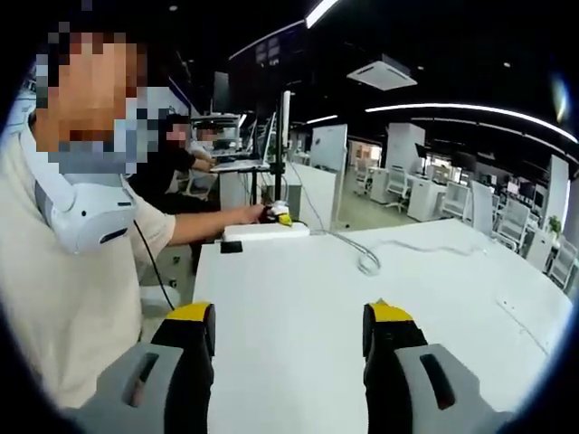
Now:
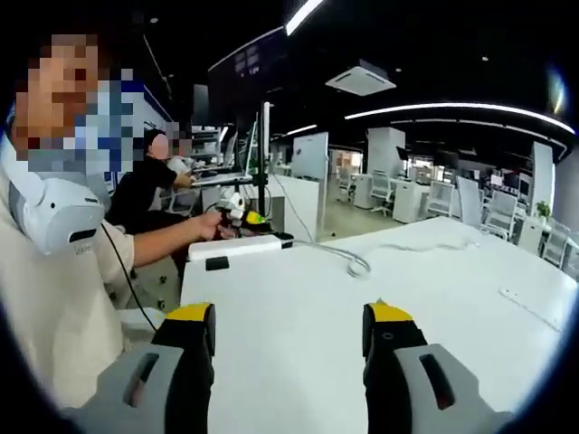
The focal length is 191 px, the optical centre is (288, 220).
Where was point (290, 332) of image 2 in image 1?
[296, 317]
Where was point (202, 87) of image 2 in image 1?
[222, 74]
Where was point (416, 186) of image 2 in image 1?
[432, 185]
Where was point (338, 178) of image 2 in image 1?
[356, 170]
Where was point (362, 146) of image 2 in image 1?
[381, 139]
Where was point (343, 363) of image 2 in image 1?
[340, 350]
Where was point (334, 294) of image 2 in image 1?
[340, 285]
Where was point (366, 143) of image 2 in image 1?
[386, 137]
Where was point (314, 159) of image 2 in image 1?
[332, 150]
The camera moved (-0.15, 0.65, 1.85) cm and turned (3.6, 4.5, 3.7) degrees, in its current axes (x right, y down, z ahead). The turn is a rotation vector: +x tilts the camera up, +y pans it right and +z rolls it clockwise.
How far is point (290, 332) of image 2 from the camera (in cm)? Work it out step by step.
In image 1: (296, 317)
Lens distortion: too large to triangulate
Depth ~ 21.9 cm
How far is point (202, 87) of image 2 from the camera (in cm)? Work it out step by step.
In image 1: (222, 74)
Lens distortion: too large to triangulate
Depth ~ 103.6 cm
